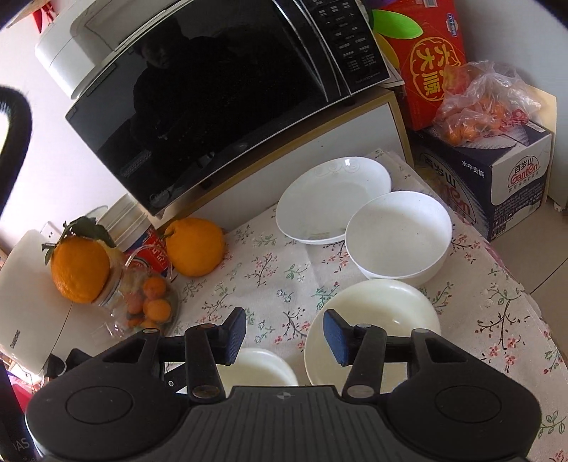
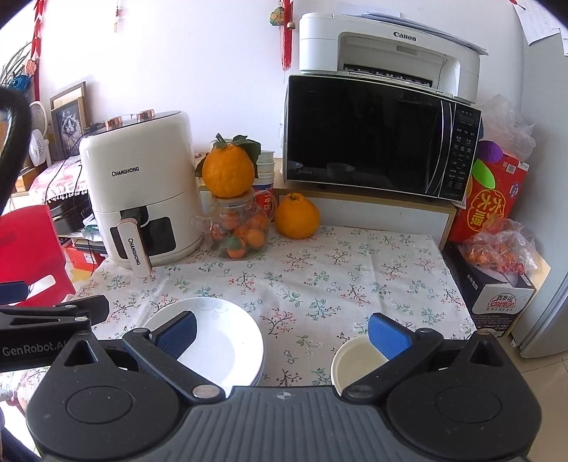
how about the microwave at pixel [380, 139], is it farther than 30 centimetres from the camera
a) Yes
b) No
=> a) Yes
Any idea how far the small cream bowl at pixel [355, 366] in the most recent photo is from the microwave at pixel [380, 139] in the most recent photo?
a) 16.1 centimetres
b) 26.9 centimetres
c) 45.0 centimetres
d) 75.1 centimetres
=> c) 45.0 centimetres
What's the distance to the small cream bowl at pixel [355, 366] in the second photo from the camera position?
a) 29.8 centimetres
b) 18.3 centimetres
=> a) 29.8 centimetres
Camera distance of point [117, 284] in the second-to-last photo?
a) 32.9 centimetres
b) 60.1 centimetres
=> a) 32.9 centimetres
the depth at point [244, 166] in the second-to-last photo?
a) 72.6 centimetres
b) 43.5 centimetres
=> b) 43.5 centimetres
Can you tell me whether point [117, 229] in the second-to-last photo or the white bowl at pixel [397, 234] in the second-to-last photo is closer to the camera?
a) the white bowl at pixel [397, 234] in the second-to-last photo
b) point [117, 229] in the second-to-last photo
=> a) the white bowl at pixel [397, 234] in the second-to-last photo
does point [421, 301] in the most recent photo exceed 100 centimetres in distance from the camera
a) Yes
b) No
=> b) No
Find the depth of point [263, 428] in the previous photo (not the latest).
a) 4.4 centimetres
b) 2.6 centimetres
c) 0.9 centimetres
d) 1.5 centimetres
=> a) 4.4 centimetres
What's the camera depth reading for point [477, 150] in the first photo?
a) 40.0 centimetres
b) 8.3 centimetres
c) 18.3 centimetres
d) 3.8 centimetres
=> a) 40.0 centimetres
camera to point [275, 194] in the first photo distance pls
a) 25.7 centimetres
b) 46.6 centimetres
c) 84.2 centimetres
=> b) 46.6 centimetres
